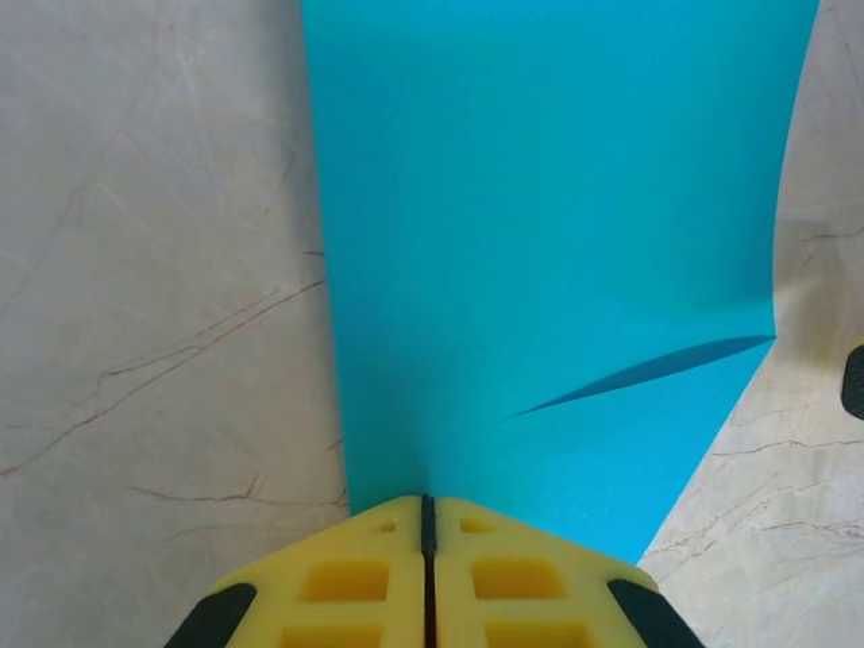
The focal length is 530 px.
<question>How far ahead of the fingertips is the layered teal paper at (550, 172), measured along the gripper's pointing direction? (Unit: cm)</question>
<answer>2.3</answer>
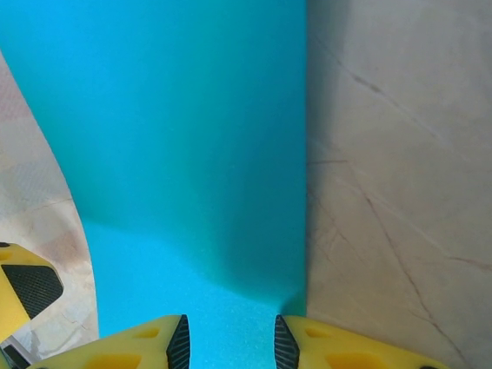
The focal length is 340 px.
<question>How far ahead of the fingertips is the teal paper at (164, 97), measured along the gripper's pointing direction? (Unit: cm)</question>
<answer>1.8</answer>
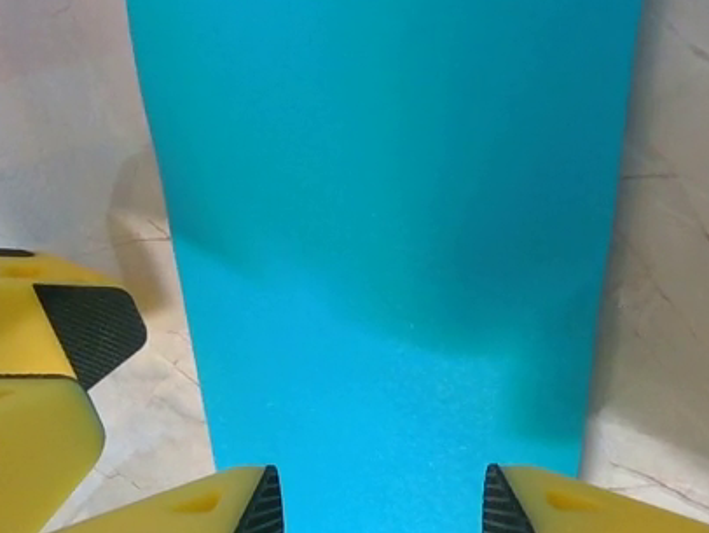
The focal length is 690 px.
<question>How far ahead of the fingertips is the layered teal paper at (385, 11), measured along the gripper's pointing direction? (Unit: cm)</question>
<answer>3.3</answer>
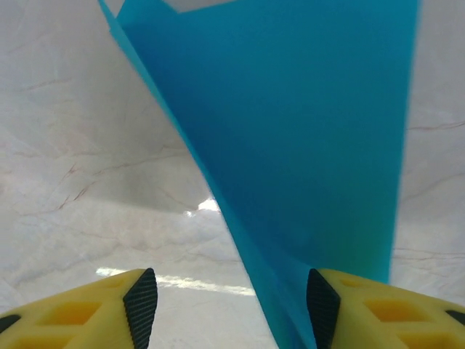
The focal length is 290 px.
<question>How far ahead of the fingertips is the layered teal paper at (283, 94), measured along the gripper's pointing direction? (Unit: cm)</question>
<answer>2.4</answer>
